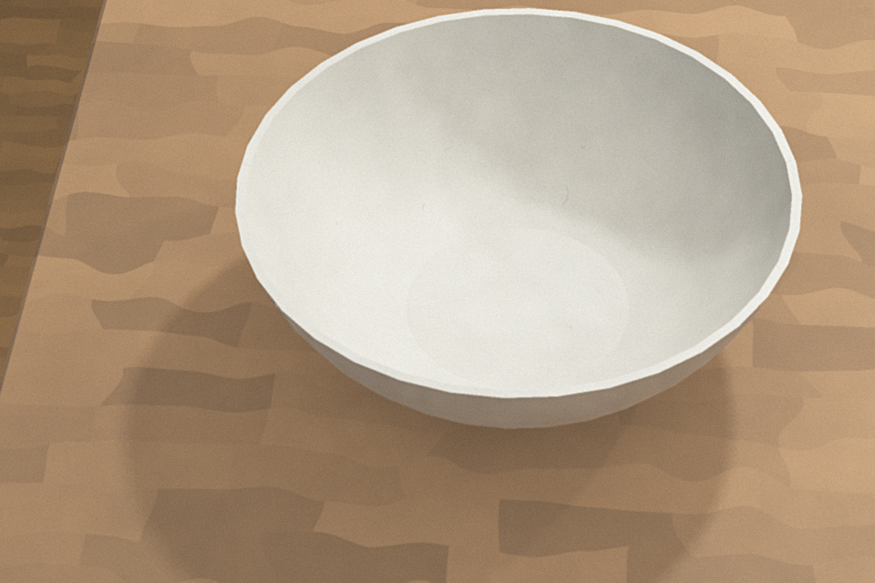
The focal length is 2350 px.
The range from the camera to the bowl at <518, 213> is 808 millimetres.
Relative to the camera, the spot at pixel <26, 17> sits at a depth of 2288 millimetres.
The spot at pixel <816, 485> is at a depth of 728 millimetres.
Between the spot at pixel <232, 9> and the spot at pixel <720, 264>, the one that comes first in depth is the spot at pixel <720, 264>.
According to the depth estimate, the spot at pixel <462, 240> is 801 millimetres from the camera.
